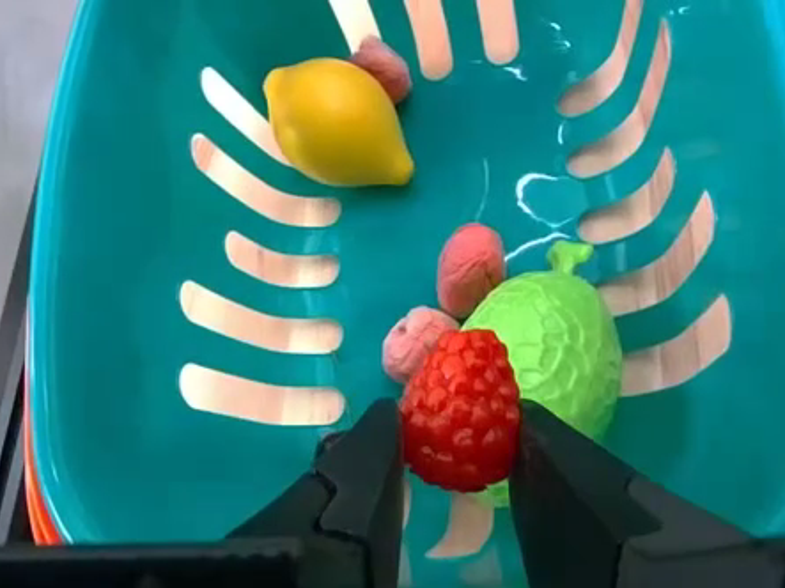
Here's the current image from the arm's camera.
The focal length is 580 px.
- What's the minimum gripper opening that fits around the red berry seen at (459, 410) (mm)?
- 20 mm
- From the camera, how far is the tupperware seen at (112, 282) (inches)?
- 5.5 in
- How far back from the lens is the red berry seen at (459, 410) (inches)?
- 3.7 in
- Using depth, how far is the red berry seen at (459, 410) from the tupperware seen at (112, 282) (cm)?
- 9.6 cm
